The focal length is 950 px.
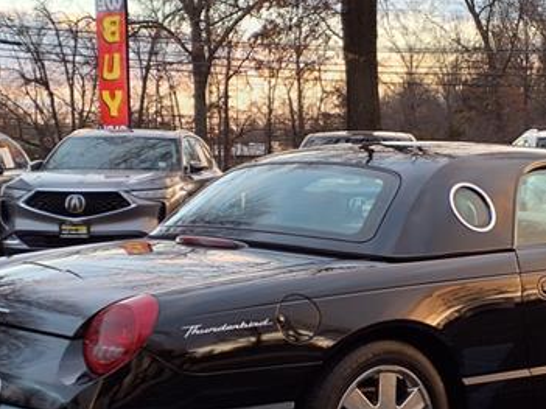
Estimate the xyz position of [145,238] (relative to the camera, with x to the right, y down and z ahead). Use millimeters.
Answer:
(-606, 166, 4590)

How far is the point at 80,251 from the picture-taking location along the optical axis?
13.9 ft

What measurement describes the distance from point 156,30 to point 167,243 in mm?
40839

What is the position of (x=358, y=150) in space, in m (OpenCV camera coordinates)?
(0.42, -0.27, 4.62)

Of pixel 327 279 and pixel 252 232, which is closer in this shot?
pixel 327 279

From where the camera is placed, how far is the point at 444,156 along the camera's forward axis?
4.18 m

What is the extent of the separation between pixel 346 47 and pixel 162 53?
2664cm

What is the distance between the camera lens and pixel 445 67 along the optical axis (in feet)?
166

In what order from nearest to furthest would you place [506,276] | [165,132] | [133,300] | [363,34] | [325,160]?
1. [133,300]
2. [506,276]
3. [325,160]
4. [165,132]
5. [363,34]

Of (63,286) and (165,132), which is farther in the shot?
(165,132)

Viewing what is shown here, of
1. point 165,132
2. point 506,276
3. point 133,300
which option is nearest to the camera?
point 133,300

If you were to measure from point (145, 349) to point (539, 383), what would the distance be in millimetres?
1694

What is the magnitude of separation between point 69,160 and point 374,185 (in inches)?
314

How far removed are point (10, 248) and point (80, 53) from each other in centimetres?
3891

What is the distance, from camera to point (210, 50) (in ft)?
127

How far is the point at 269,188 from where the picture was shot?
4461 mm

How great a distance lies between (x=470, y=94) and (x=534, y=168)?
155 feet

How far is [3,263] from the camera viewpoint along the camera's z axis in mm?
4076

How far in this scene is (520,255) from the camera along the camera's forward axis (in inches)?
153

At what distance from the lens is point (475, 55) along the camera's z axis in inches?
1875

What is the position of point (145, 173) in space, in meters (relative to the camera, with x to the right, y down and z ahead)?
(-1.44, -0.35, 10.95)

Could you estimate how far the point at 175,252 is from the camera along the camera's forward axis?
4.01 metres
